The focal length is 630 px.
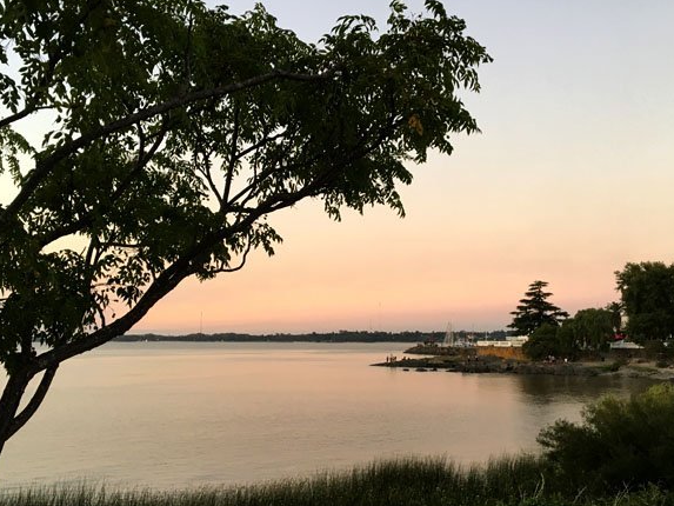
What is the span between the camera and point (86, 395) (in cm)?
5976

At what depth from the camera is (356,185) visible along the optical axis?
8.23m

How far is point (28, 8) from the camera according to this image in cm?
504

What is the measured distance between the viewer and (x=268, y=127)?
26.7 feet

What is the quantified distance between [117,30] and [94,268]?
2.86 m

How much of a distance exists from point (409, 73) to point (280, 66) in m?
1.72

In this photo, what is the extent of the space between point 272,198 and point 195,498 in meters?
9.17

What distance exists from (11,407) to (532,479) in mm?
12196

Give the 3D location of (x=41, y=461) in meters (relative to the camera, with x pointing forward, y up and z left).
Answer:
(26.50, -8.84, 12.50)

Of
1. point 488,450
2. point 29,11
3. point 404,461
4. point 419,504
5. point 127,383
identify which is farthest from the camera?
point 127,383

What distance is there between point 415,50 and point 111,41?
10.6 feet

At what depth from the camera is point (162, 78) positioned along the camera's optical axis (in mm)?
7073

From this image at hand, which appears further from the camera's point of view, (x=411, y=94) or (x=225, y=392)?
(x=225, y=392)

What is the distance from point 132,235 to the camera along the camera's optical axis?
7348mm

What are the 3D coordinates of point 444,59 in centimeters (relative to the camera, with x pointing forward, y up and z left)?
(696, 210, -116)

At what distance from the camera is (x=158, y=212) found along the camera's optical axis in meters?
7.24

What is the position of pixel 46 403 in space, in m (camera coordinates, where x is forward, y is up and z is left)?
(52.43, -12.53, 24.29)

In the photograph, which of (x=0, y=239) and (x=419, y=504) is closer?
(x=0, y=239)

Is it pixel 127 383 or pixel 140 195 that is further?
pixel 127 383

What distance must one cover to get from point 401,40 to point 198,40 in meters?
2.22

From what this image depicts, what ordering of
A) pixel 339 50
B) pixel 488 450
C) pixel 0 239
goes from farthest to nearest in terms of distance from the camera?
1. pixel 488 450
2. pixel 339 50
3. pixel 0 239

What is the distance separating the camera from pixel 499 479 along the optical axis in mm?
15337

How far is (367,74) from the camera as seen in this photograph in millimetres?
6823
